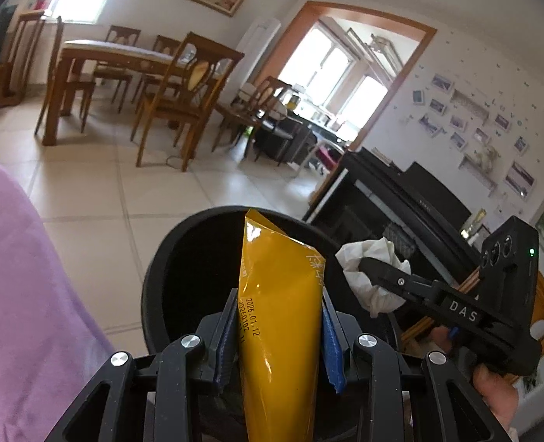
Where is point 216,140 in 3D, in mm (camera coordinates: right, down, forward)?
(-527, -773, 2168)

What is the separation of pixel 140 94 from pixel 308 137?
2.132m

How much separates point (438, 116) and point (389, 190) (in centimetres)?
92.3

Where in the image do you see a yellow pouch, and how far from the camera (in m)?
(277, 329), 0.091 m

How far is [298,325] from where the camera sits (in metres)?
0.092

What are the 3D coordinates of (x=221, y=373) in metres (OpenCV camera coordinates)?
(-0.017, 0.049, 0.065)

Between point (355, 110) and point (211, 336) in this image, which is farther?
point (355, 110)

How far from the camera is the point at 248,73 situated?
2679 millimetres

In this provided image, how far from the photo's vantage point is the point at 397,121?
171.7 cm

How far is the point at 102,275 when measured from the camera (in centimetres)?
75.3

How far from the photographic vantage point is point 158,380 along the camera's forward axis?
0.175 feet

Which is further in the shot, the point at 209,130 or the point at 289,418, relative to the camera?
the point at 209,130

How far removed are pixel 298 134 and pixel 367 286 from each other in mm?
2770

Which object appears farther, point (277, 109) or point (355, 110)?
point (355, 110)

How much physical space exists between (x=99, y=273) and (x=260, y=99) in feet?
7.387

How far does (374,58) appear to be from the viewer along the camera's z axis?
296.5 centimetres

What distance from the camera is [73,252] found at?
73.7 cm

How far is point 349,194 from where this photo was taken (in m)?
1.754
